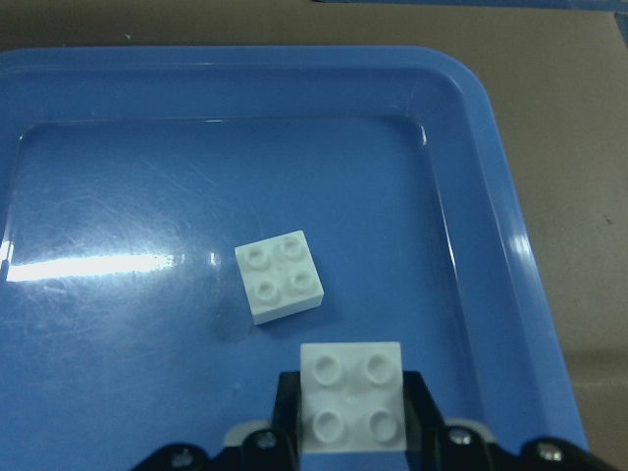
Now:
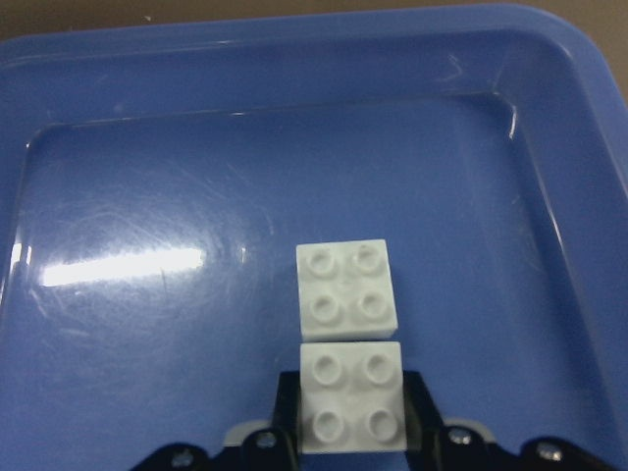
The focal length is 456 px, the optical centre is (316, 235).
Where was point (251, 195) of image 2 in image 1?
[207, 188]
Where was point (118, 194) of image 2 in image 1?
[96, 182]
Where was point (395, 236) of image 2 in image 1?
[321, 227]
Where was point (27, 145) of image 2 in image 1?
[21, 138]
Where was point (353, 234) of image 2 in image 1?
[288, 222]
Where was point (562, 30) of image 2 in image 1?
[458, 71]
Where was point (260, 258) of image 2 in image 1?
[211, 238]
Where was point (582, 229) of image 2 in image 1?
[463, 225]
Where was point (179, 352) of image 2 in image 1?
[141, 309]
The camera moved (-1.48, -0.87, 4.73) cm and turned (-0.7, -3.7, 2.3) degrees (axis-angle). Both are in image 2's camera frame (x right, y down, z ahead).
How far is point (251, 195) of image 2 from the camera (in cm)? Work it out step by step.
Match in image 1: (207, 188)
Lens distortion: small
Without the rotation = (207, 188) rotated by (0.7, 3.7, -2.3) degrees = (236, 187)
Parallax in x = 236 - 251 = -15 px
Pixels from centre = 236 - 316 = -80 px
Depth = (focal length * move right - pixels from centre * move ahead) / parallax = (456 * (-1.48) - (-80) * 4.73) / (-15) = (-674.88 - (-378.4)) / (-15) = -296.48 / (-15) = 19.8 cm
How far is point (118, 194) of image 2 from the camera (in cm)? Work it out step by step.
Match in image 1: (96, 182)
Lens distortion: small
Without the rotation = (96, 182) rotated by (0.7, 3.7, -2.3) degrees = (129, 186)
Parallax in x = 129 - 118 = 11 px
Pixels from centre = 129 - 316 = -187 px
Depth = (focal length * move right - pixels from centre * move ahead) / parallax = (456 * (-1.48) - (-187) * 4.73) / 11 = (-674.88 - (-884.51)) / 11 = 209.63 / 11 = 19.1 cm
